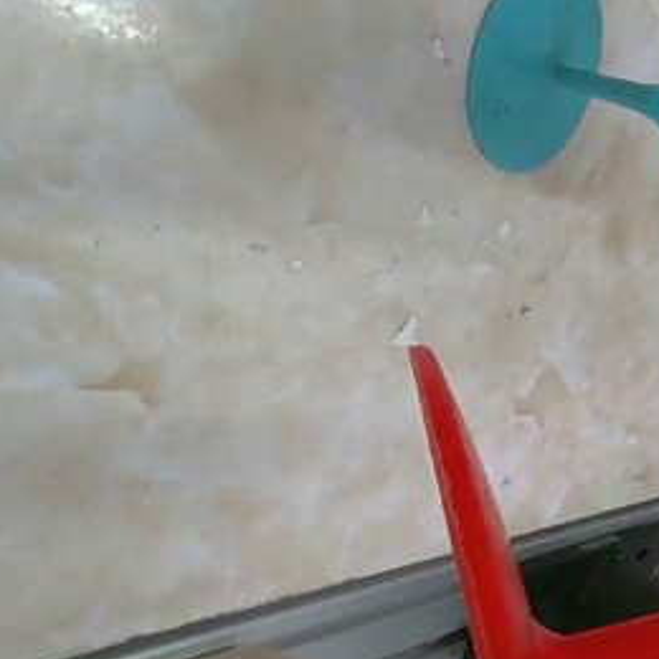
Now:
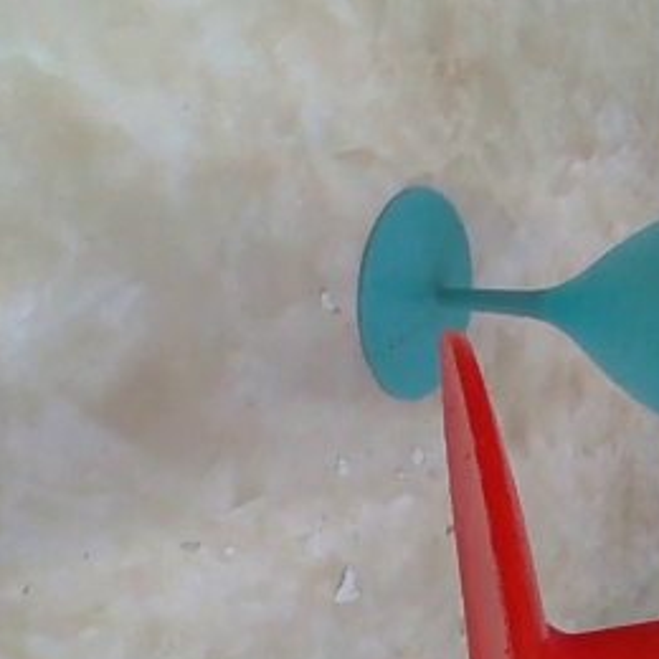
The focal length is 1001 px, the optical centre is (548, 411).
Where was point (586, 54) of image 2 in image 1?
out of view
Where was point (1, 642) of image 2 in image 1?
[69, 282]
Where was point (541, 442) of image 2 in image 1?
[641, 253]
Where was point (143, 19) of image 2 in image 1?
out of view
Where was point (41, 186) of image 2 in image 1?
out of view
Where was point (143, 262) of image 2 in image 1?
out of view
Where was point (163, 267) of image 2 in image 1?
out of view
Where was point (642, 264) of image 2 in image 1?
out of view
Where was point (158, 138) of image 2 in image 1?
out of view
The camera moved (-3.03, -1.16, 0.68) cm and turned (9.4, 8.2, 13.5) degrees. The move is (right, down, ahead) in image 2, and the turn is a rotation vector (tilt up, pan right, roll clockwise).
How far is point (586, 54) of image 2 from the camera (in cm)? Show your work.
Same point in image 1: out of view, so can't triangulate
Estimated depth ≈ 46.7 cm
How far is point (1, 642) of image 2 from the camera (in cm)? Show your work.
Same point in image 1: (69, 282)
Lens distortion: too large to triangulate
Estimated depth ≈ 21.3 cm
